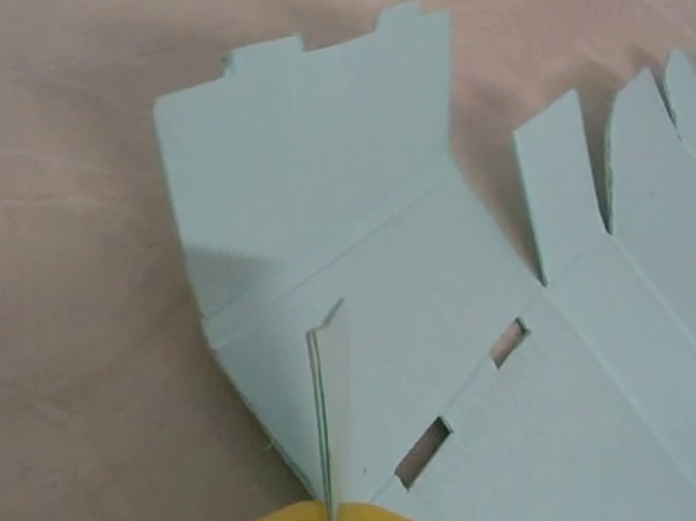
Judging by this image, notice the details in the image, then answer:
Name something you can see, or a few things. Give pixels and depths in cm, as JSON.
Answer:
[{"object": "paper box", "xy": [622, 386], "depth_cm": 19.0}]

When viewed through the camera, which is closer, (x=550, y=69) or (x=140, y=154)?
(x=140, y=154)

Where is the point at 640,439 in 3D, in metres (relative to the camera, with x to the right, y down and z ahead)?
(0.078, 0.048, 0.184)

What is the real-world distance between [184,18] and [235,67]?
5.4 centimetres

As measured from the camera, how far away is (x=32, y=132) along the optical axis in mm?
125

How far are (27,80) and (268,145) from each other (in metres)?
0.048

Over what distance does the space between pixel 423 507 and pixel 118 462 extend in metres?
0.061

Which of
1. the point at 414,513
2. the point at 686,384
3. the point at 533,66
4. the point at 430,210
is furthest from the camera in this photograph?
the point at 533,66

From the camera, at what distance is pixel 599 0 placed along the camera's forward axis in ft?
1.011

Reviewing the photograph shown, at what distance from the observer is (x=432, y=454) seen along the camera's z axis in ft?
0.472

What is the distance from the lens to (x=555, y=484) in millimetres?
159

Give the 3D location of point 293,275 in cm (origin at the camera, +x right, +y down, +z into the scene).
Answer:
(-1.1, 0.3, 14.0)

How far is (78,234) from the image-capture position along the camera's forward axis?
0.399 ft

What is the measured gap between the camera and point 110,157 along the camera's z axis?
13.2 centimetres

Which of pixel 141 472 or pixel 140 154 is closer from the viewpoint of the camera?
pixel 141 472

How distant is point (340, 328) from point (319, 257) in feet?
0.051

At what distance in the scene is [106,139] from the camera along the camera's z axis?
133mm

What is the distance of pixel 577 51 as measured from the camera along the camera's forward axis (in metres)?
0.272
